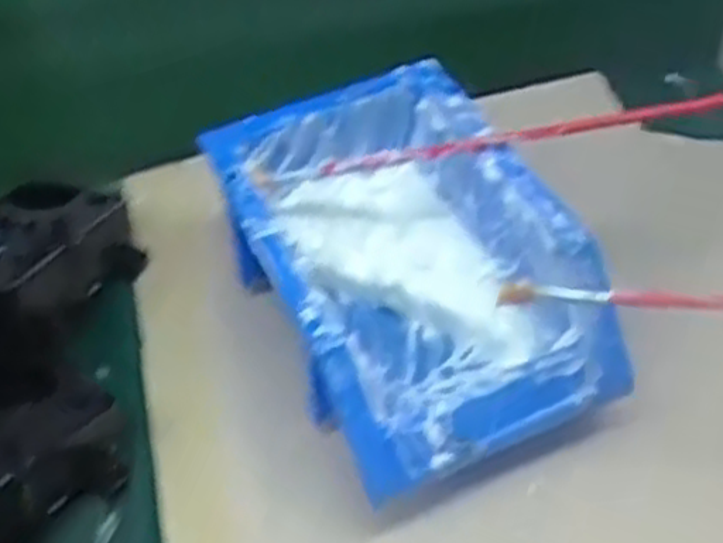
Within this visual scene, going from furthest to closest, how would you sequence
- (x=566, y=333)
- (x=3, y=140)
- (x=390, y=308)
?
(x=3, y=140) > (x=390, y=308) > (x=566, y=333)

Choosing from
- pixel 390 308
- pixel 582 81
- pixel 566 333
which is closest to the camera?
pixel 566 333

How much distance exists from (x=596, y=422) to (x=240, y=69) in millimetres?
615

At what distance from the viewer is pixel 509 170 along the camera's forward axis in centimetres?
42.8

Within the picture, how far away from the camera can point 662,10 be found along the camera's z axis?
809 mm

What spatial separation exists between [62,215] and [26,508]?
148mm

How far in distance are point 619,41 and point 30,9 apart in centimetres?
51.8

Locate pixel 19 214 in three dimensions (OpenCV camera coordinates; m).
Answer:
(-0.164, -0.027, 0.466)

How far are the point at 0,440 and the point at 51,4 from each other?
54.8cm

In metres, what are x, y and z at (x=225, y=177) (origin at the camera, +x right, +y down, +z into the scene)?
(-0.061, -0.042, 0.435)

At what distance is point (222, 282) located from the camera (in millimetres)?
481

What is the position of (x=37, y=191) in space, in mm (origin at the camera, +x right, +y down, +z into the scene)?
(-161, -40, 484)

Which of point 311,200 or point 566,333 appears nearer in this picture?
point 566,333

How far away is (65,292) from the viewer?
45.6 cm

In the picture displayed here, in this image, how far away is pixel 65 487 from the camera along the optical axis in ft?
1.337

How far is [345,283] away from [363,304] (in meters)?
0.013

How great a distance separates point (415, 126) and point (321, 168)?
55 millimetres

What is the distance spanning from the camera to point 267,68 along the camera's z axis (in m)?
0.938

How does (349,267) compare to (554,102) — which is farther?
(554,102)

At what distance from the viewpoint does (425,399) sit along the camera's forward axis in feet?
1.419

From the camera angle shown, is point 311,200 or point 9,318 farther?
point 311,200

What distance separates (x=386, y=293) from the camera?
462 mm

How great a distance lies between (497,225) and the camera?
0.441 meters
